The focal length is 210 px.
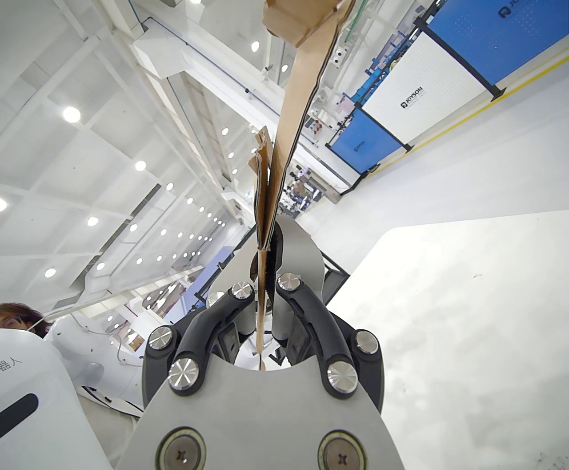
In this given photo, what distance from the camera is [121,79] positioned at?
2939 mm

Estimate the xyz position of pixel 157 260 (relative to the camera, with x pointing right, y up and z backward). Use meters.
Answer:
(-3.060, -0.852, -5.661)

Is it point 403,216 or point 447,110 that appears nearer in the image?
point 403,216

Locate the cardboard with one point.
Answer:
[285,134]

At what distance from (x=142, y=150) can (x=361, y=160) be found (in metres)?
4.092

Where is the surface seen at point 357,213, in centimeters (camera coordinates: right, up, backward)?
(126.8, 21.7, -318.6)

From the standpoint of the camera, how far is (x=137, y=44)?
239.1cm

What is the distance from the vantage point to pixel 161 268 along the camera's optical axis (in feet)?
18.782

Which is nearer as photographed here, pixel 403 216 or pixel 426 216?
pixel 426 216

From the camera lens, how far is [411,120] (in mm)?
2706

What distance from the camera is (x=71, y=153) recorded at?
2.983 m

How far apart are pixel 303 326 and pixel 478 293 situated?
40.2 cm

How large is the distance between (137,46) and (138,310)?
5030 millimetres

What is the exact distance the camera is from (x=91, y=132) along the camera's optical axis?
10.015 feet

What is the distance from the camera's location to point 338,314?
619 mm

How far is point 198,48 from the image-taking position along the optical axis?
278.5 centimetres

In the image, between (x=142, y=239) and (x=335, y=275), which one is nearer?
(x=335, y=275)

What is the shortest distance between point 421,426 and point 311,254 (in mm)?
345
